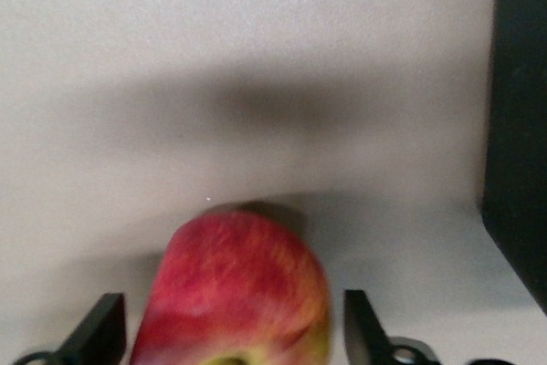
[request] Give me the fingertip distance to the small red apple at (235, 326).
[reply] 0.043 m.
